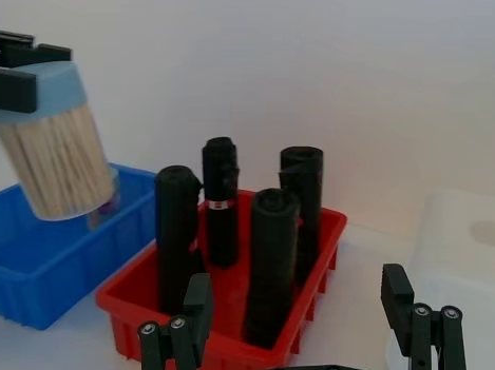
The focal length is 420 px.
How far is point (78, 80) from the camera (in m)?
0.224
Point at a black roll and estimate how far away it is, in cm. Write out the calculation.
Pixel: (273, 205)
Edge pixels: (250, 266), (294, 269)
Size in pixels = sqrt((294 - 250)^2 + (269 - 266)^2) = 44 px
Physical size ≈ 3.7 cm
Distance from the camera = focal length * physical size / size in pixels = 420 * 3.7 / 44 = 35.3 cm
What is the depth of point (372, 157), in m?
0.573
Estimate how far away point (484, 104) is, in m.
0.494
